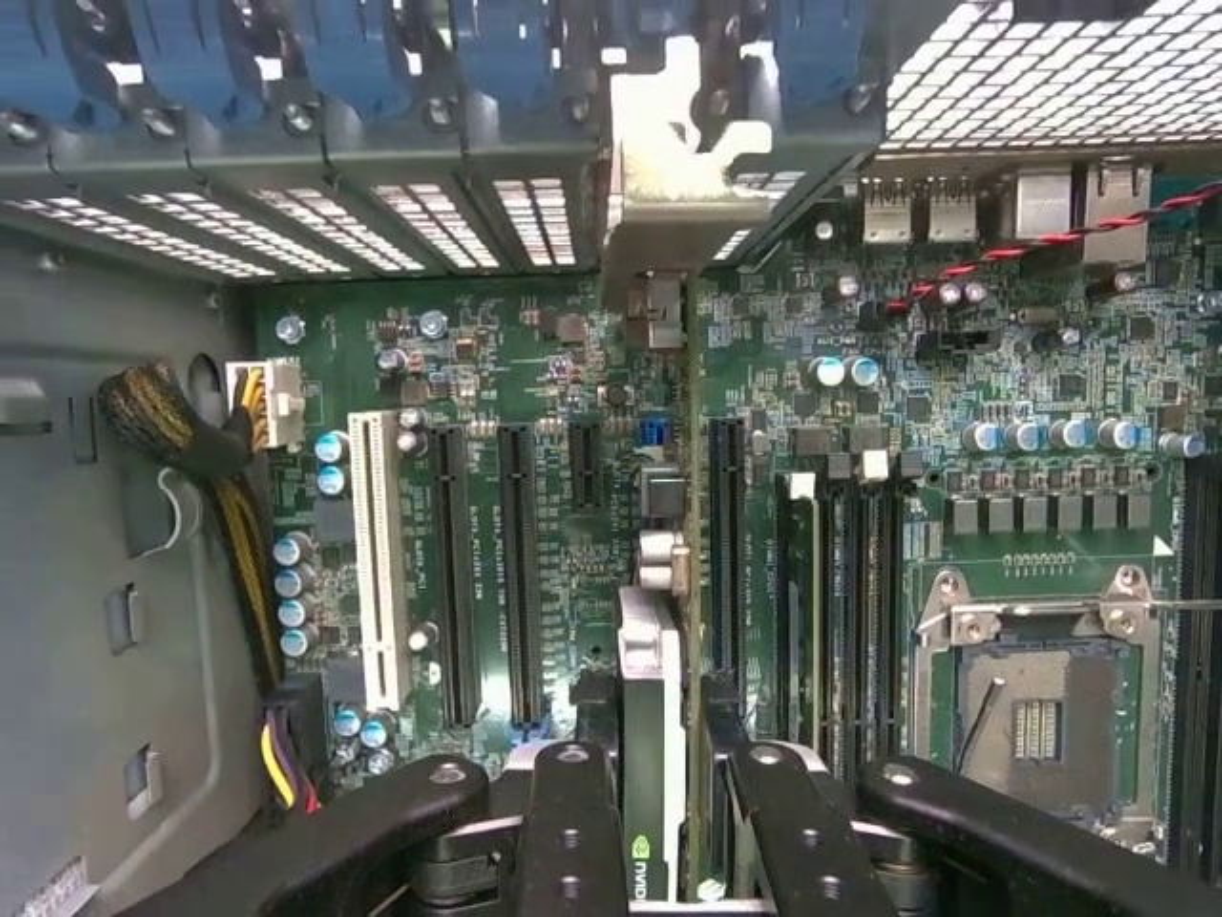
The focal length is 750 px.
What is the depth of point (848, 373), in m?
0.221
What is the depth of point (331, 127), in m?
0.109
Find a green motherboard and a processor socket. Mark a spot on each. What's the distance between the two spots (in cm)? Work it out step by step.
Green motherboard: at (535, 346), depth ≈ 22.1 cm
Processor socket: at (1030, 705), depth ≈ 23.0 cm
Difference in the image plane ≈ 18.7 cm
Depth difference = 23.0 - 22.1 = 0.9 cm
Straight-line distance = sqrt(difference in the image plane^2 + depth difference^2) = sqrt(18.7^2 + 0.9^2) = 18.7 cm
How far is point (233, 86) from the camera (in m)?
0.099
